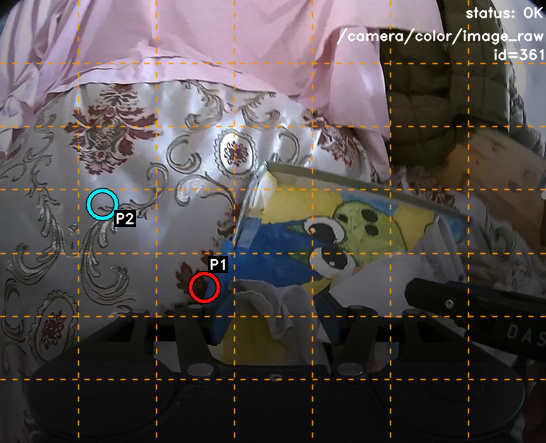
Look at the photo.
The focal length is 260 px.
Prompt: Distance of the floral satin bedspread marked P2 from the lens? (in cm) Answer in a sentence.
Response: The floral satin bedspread marked P2 appears at a camera distance of 23.2cm.

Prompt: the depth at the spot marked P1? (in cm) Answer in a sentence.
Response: Along the camera's viewing axis, the spot marked P1 is 23.6cm out.

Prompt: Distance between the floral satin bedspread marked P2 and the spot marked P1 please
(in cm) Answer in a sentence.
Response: The distance separating the floral satin bedspread marked P2 and the spot marked P1 is roughly 14.7cm.

